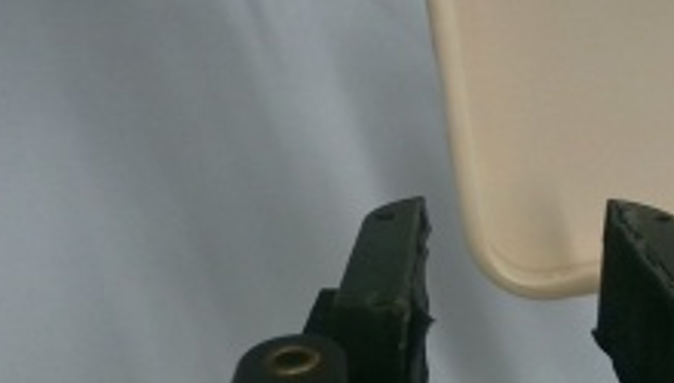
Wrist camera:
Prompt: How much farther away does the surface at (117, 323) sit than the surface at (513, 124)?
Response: The range offset of the surface at (117, 323) beyond the surface at (513, 124) is 4.5 centimeters.

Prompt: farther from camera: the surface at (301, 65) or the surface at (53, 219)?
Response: Of the two, the surface at (301, 65) and the surface at (53, 219), the farther is the surface at (301, 65).

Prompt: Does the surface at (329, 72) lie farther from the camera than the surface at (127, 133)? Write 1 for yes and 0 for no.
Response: 1

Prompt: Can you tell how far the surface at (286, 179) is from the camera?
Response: From where the picture was taken, the surface at (286, 179) is about 19.3 centimeters away.

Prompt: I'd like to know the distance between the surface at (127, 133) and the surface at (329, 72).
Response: From the surface at (127, 133) to the surface at (329, 72) it is 6.4 centimeters.

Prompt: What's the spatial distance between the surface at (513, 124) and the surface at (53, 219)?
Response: The real-world distance between the surface at (513, 124) and the surface at (53, 219) is approximately 11.1 centimeters.

